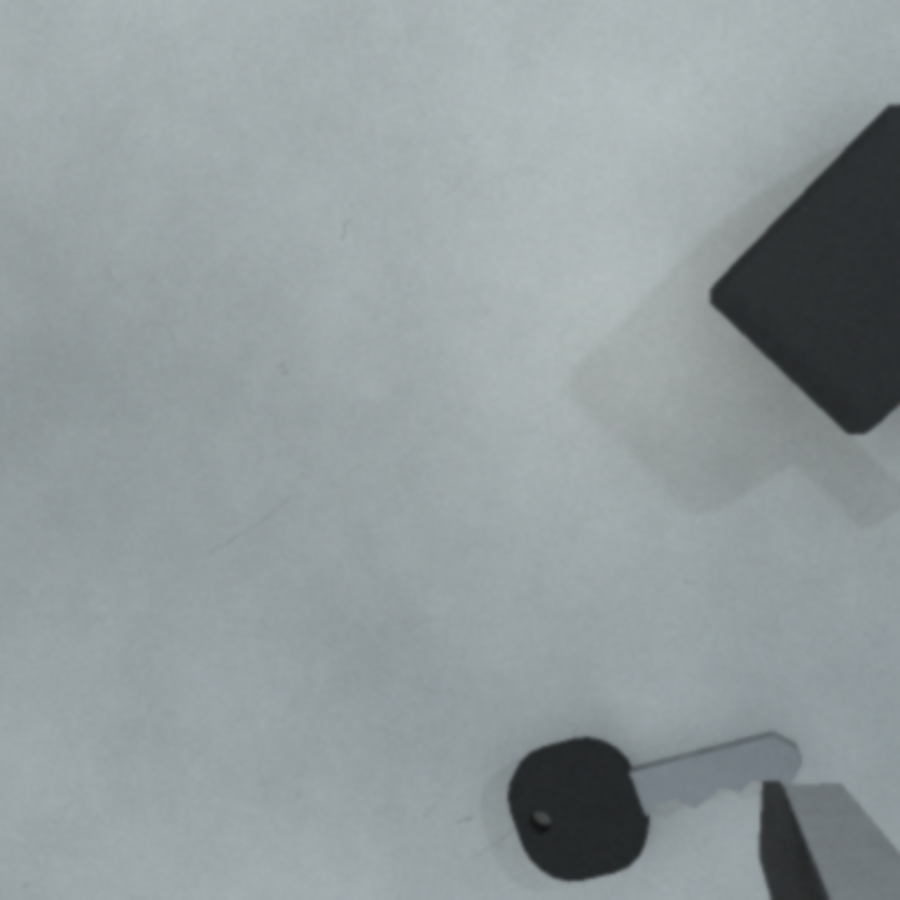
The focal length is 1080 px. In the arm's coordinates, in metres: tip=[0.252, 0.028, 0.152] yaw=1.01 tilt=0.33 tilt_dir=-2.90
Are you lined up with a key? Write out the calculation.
Key: at (625, 795)
Where the gripper would land: (506, 576)
Offset right in the image ~ 0.021 m
Offset up in the image ~ -0.036 m
Image right, in the arm's axes = (cos(yaw), sin(yaw)) = (cos(1.01), sin(1.01)) = (0.532, 0.847)
Image up, in the arm's axes = (-sin(yaw), cos(yaw)) = (-0.847, 0.532)
Move = offset right * image right + offset up * image up = 0.021 * (0.532, 0.847) + (-0.036) * (-0.847, 0.532) = (0.042, -0.001) m
New position = tip + move = (0.252, 0.028) + (0.042, -0.001) = (0.294, 0.027) m
Length of the move = sqrt(0.042**2 + (-0.001)**2) = 0.042 m
Lined up (within 0.02 m)? 0.042 >= 0.02, so no
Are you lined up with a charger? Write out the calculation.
Charger: at (894, 281)
Where the gripper would land: (506, 576)
Offset right in the image ~ 0.062 m
Offset up in the image ~ 0.051 m
Image right, in the arm's axes = (cos(yaw), sin(yaw)) = (cos(1.01), sin(1.01)) = (0.532, 0.847)
Image up, in the arm's axes = (-sin(yaw), cos(yaw)) = (-0.847, 0.532)
Move = offset right * image right + offset up * image up = 0.062 * (0.532, 0.847) + 0.051 * (-0.847, 0.532) = (-0.010, 0.080) m
New position = tip + move = (0.252, 0.028) + (-0.010, 0.080) = (0.242, 0.108) m
Length of the move = sqrt((-0.010)**2 + 0.080**2) = 0.081 m
Lined up (within 0.02 m)? 0.081 >= 0.02, so no
